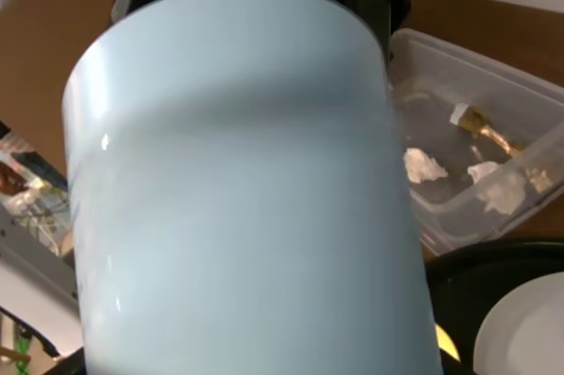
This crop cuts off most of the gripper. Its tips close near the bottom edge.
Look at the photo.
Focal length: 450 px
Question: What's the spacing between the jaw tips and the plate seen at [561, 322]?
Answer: About 435 mm

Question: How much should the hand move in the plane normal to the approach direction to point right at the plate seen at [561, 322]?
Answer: Right 283 mm; down 200 mm

